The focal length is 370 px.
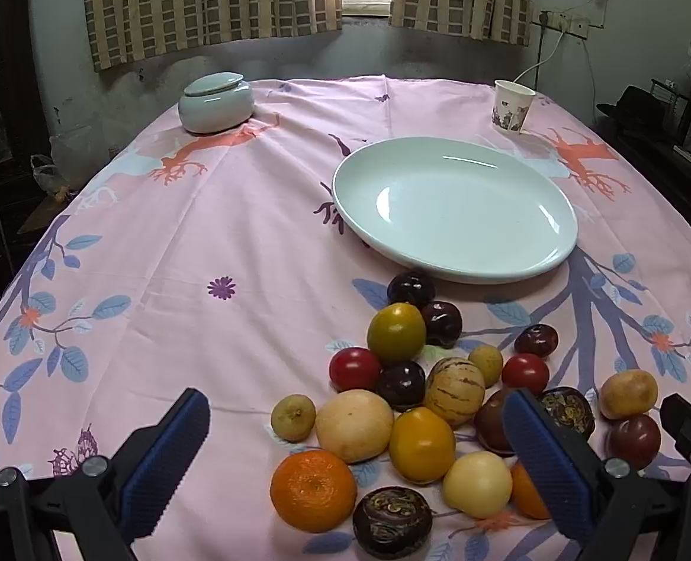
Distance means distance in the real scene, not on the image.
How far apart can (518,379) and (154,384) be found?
25.1 centimetres

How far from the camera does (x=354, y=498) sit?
6.40 inches

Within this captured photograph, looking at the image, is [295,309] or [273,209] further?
[273,209]

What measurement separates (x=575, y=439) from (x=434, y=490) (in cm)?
13.2

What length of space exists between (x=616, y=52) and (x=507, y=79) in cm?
54.3

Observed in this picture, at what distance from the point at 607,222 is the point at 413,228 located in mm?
257

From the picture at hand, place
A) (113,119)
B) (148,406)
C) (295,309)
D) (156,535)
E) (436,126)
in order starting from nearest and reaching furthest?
1. (156,535)
2. (148,406)
3. (295,309)
4. (436,126)
5. (113,119)

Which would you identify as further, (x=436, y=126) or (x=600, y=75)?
(x=600, y=75)

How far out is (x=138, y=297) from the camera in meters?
0.29

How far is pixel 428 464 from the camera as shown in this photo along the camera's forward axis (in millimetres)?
169

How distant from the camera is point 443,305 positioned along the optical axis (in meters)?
0.25

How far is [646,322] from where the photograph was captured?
0.828 feet

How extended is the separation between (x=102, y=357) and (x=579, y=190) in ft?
1.86

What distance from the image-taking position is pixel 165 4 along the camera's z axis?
2.827ft

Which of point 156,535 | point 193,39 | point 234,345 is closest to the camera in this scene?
point 156,535

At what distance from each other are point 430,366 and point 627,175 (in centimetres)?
49.1

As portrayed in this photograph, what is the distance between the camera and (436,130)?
537 mm

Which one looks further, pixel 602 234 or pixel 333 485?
pixel 602 234

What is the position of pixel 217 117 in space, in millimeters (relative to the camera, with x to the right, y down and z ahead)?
(-214, -272, 539)

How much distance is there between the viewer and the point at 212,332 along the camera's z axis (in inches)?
10.42

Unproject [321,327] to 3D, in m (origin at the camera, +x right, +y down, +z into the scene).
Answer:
(-0.018, 0.035, 0.268)

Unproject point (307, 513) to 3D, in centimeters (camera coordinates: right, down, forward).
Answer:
(-1.9, 11.3, 15.0)

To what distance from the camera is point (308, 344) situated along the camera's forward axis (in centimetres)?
25.7
